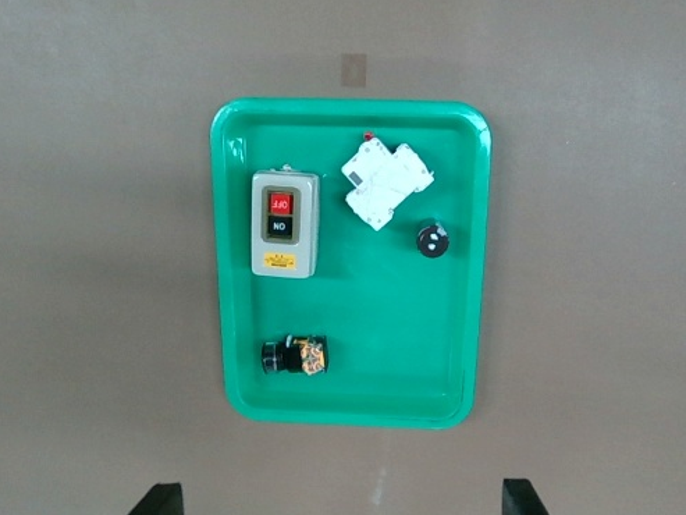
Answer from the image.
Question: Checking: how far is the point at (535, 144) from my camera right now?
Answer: 0.515 metres.

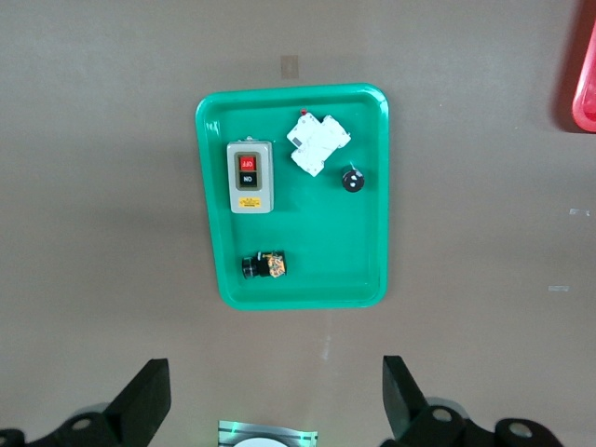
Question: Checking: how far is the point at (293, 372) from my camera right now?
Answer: 0.651 metres.

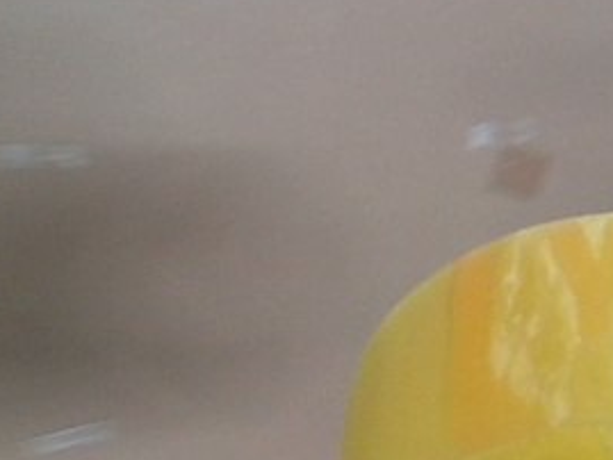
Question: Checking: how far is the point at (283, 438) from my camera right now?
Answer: 0.451 metres.

